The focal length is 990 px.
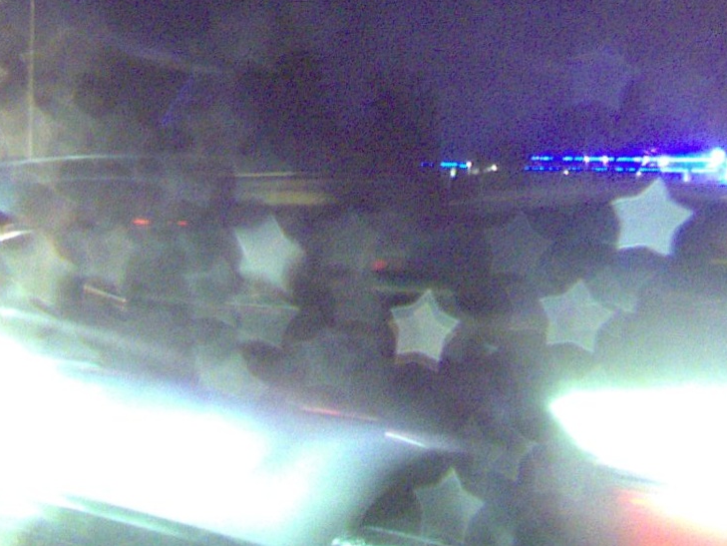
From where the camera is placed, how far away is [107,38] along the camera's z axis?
160ft

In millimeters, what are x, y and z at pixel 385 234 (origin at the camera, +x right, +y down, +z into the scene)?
(84, -160, 4185)

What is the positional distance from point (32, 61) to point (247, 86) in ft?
80.0

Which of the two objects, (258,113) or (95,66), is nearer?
(258,113)

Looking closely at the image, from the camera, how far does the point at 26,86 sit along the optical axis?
1902cm

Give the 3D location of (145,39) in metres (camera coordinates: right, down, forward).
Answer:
(-11.21, -11.49, 49.18)

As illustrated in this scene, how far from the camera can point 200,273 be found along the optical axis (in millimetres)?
4453

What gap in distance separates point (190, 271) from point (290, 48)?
3946 cm

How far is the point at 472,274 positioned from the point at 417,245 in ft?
1.08

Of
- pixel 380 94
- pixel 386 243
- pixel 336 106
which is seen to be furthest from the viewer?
pixel 380 94

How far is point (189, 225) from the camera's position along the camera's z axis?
324cm

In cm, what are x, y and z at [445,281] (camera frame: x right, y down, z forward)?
(30, 3, 378)

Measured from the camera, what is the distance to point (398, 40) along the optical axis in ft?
135

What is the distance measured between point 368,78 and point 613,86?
27095mm

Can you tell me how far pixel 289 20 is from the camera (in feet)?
142

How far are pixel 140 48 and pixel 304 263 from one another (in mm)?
47830

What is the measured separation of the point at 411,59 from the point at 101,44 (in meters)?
17.3

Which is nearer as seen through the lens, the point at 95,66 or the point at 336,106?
the point at 336,106

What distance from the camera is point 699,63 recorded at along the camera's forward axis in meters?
33.0

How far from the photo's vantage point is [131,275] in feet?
16.3

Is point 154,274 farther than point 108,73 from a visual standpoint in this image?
No

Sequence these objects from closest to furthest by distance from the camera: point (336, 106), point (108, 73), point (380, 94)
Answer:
point (336, 106)
point (380, 94)
point (108, 73)

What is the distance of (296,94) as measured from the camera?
4231 cm
